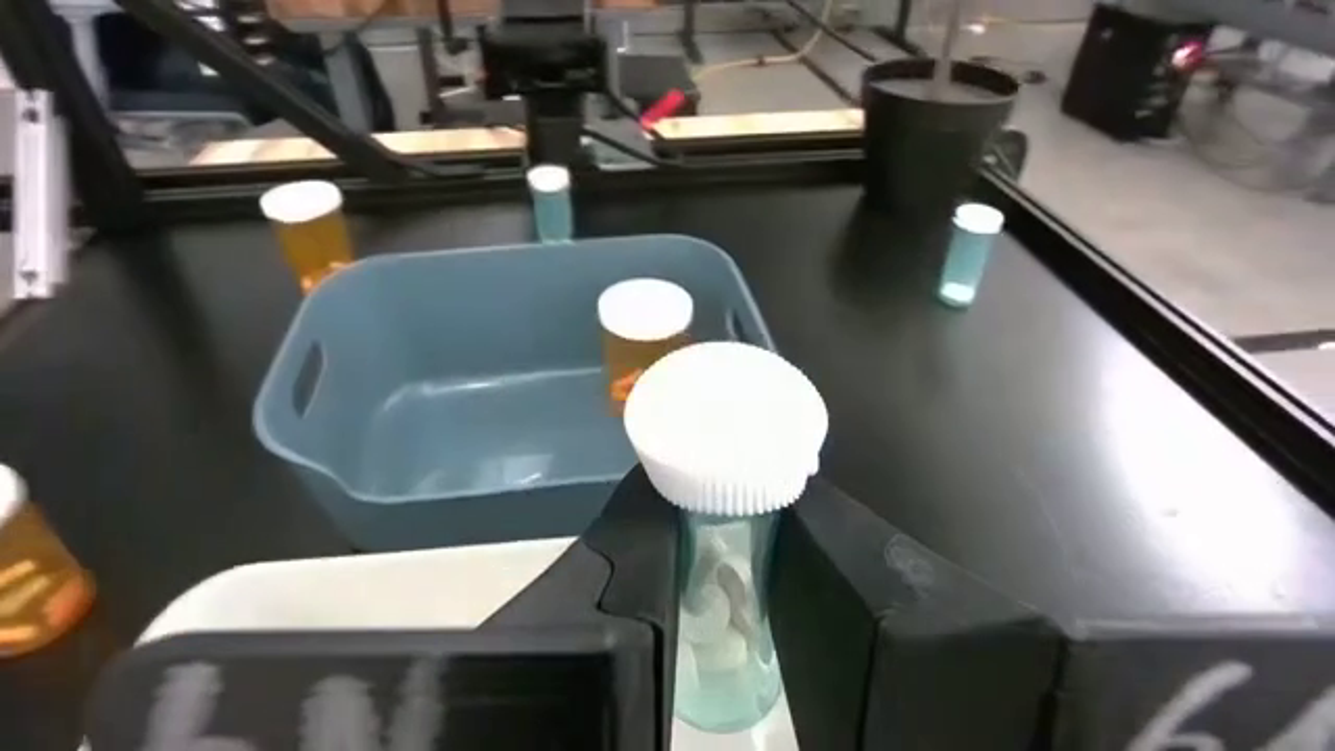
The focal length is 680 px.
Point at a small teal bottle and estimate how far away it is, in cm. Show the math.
Position in the image: (981, 220)
Edge pixels: (957, 305), (982, 206)
Size in pixels = √((982 − 957)² + (305 − 206)²) = 102 px
Actual size ≈ 6.3 cm
Depth = focal length × actual size ÷ size in pixels = 680 × 6.3 ÷ 102 = 42.0 cm
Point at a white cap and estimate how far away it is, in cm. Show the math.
Position in the image: (724, 407)
Edge pixels: (628, 429), (827, 429)
Size in pixels = 827 − 628 = 199 px
Actual size ≈ 2.4 cm
Depth = focal length × actual size ÷ size in pixels = 680 × 2.4 ÷ 199 = 8.2 cm
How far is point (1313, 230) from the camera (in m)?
2.23
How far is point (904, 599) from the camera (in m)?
0.06
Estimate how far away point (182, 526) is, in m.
0.31
